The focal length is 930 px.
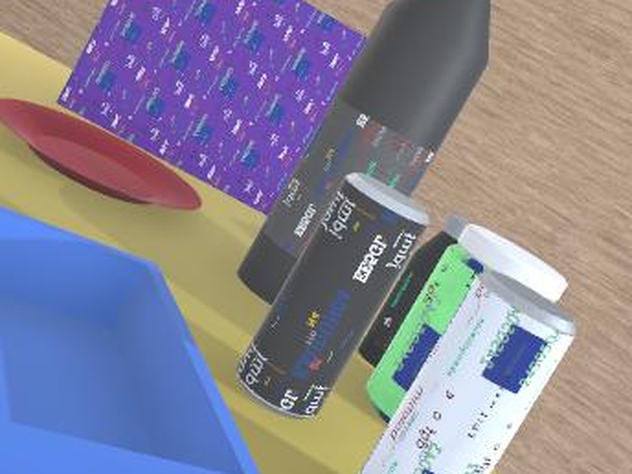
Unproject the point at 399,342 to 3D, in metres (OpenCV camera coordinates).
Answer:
(0.054, 0.067, 0.592)

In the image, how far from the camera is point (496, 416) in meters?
0.41

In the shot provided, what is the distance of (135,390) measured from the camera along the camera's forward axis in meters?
0.45

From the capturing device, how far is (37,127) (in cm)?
78.6

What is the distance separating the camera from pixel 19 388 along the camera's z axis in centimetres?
39.9

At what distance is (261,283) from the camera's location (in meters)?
0.69

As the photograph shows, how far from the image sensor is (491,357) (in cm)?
40.9

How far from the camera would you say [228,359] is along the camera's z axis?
0.55 meters

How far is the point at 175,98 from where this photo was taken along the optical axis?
0.94 m

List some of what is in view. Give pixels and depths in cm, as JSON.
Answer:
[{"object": "bottle", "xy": [388, 105], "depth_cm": 65.7}, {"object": "can", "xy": [331, 296], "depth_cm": 49.7}, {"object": "box", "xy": [210, 67], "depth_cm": 93.2}]
